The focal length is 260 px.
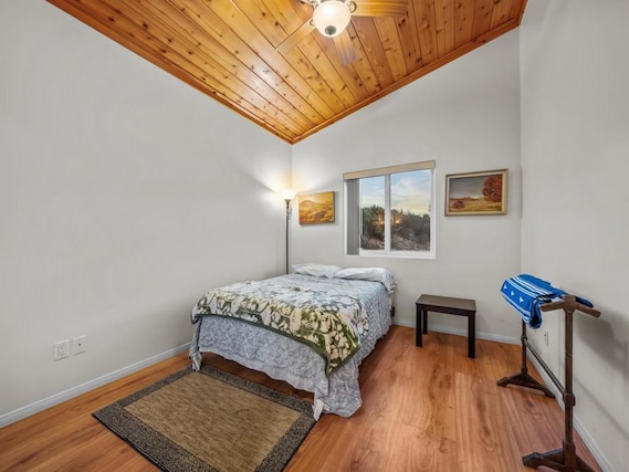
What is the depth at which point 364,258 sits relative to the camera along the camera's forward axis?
3587 millimetres

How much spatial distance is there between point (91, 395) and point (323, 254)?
281 centimetres

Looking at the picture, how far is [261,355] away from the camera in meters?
2.03

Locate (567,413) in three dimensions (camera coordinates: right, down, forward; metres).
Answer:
(1.26, 0.89, 1.36)

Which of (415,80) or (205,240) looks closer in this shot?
(205,240)

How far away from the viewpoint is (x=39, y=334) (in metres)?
1.68

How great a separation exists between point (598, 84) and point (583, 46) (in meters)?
0.32

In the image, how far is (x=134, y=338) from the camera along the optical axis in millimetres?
2176

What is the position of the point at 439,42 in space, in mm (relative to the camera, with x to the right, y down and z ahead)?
(1317, -2050, 2844)

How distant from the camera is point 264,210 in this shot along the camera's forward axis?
11.9 feet

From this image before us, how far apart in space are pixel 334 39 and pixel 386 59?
46.5 inches

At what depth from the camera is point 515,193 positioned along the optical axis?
2768 mm

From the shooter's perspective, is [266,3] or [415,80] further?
[415,80]

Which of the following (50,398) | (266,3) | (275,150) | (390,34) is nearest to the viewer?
(50,398)

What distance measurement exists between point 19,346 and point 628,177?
3.40 metres

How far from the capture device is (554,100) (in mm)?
1928

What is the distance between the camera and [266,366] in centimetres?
199

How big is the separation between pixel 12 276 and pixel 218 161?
1.90 meters

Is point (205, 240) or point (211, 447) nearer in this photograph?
point (211, 447)

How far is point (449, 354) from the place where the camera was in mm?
2574

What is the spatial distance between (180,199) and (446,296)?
3.03 meters

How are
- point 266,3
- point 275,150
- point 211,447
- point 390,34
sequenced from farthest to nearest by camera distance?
point 275,150 → point 390,34 → point 266,3 → point 211,447

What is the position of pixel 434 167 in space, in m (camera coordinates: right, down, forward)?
(1.40, -0.80, 3.13)
